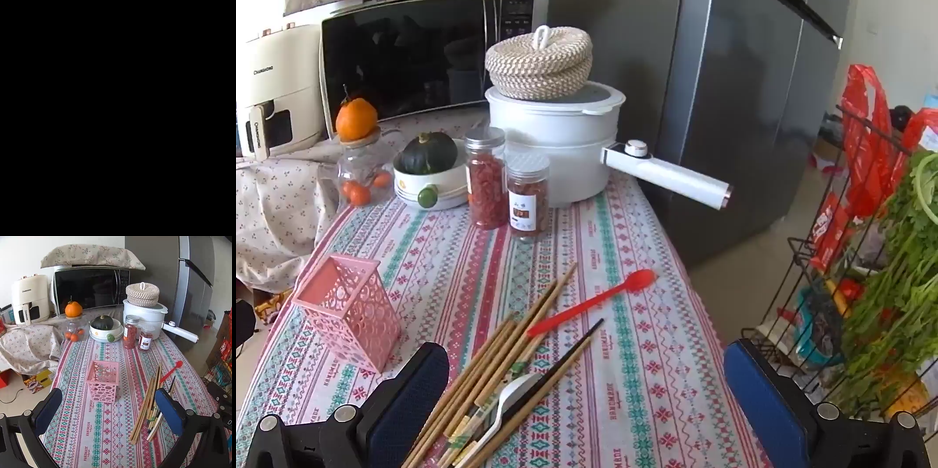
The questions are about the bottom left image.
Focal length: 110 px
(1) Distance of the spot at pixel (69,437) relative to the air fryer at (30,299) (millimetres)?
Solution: About 643 mm apart.
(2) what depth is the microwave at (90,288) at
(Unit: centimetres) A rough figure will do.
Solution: I'd estimate 54 cm.
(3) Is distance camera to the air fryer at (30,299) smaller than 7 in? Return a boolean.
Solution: False
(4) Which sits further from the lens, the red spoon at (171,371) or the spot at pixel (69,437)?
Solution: Farther: the red spoon at (171,371)
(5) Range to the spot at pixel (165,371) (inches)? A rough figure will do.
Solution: Looks like 16 in.
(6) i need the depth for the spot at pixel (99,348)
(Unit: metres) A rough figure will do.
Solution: Around 0.51 m.
